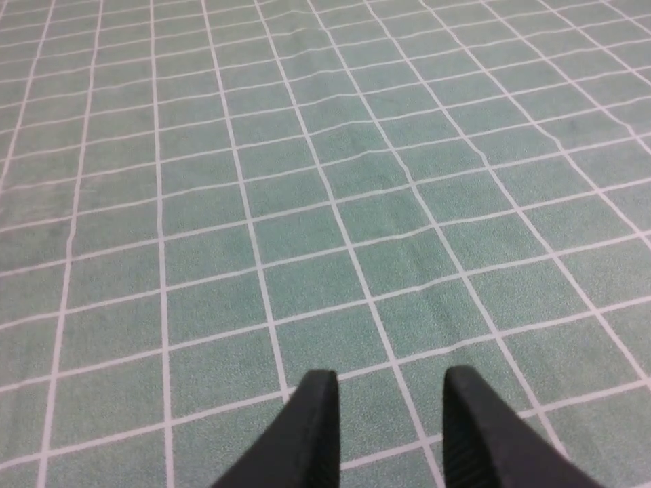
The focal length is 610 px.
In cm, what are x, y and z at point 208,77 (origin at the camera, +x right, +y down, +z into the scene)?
(-9.0, -12.9, 48.7)

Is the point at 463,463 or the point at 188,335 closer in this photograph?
the point at 463,463

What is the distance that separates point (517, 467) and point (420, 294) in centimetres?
21.7

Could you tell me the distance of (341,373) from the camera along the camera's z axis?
0.27 m

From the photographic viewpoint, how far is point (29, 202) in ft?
1.26

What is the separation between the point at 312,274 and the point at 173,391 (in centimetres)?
8.8

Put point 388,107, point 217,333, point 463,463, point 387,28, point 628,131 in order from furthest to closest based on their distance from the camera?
1. point 387,28
2. point 388,107
3. point 628,131
4. point 217,333
5. point 463,463

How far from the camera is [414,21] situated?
1.737 feet

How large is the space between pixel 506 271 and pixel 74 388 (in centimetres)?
20.6

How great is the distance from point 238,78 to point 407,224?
21.8 centimetres

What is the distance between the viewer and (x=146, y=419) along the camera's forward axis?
0.850 ft

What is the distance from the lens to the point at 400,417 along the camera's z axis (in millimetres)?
246

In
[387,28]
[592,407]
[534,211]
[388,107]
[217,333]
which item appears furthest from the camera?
[387,28]

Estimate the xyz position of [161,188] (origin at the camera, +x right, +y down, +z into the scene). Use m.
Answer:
(-0.099, -0.033, 0.381)

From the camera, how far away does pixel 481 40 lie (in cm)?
49.1

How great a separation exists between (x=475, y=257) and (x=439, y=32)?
27.1cm

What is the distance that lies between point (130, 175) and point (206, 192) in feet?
0.18

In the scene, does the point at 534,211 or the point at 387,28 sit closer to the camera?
the point at 534,211

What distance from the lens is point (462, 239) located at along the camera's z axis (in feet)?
1.05

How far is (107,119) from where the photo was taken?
1.479ft

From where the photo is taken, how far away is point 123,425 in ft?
0.85

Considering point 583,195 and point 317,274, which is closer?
point 317,274

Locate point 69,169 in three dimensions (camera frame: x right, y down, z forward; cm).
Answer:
(-16.3, -4.8, 40.7)
